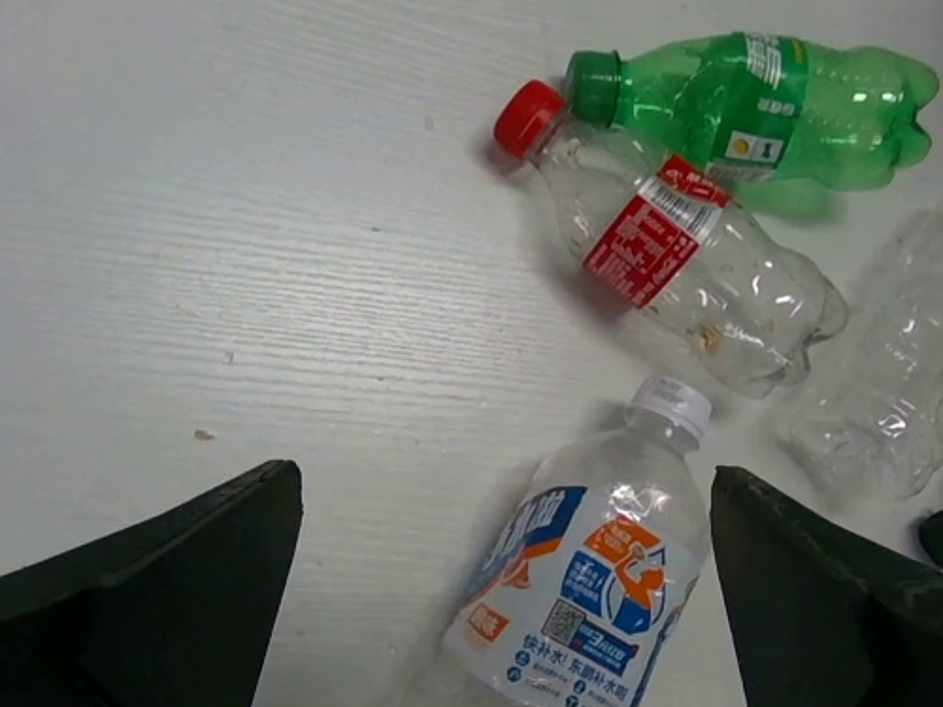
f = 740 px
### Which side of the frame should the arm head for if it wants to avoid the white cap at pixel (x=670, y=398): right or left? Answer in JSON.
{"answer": "left"}

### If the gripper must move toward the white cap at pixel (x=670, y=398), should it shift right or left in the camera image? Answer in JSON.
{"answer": "right"}

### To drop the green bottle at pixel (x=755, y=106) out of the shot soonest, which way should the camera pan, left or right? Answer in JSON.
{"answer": "left"}

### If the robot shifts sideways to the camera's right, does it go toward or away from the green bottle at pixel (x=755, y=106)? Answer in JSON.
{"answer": "toward"}

